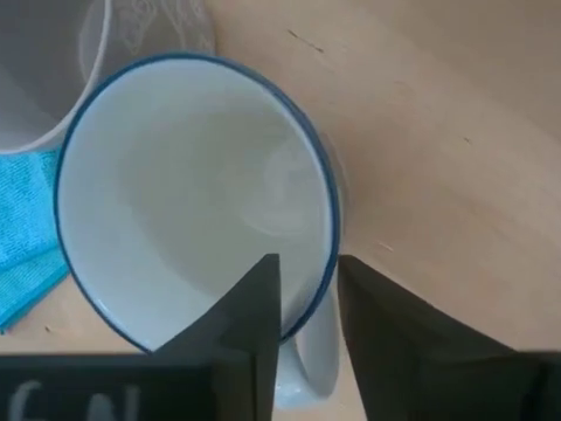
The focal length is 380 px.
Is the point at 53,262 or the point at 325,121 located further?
the point at 53,262

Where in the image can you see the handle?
(306,363)

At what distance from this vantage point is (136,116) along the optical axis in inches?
4.49

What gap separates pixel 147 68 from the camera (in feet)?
0.33

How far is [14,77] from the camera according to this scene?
174 mm

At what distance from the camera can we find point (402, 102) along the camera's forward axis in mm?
177

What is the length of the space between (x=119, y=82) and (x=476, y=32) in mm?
148

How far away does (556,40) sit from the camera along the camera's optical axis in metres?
0.16

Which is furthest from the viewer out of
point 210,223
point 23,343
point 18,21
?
point 23,343

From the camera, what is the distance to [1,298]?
0.853 ft

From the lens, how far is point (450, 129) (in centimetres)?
17.3

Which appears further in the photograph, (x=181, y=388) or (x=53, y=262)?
(x=53, y=262)

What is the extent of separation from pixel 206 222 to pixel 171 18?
80 mm

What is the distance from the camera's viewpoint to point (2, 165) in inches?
9.39

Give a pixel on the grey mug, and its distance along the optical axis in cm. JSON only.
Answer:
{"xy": [2, 70], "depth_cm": 17.0}

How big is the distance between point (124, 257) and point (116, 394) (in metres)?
0.11

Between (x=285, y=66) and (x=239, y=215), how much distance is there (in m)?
0.08

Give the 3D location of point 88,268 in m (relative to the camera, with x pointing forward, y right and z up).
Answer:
(0.123, -0.062, -0.019)

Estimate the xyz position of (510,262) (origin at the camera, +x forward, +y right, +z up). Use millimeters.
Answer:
(175, 106, -24)
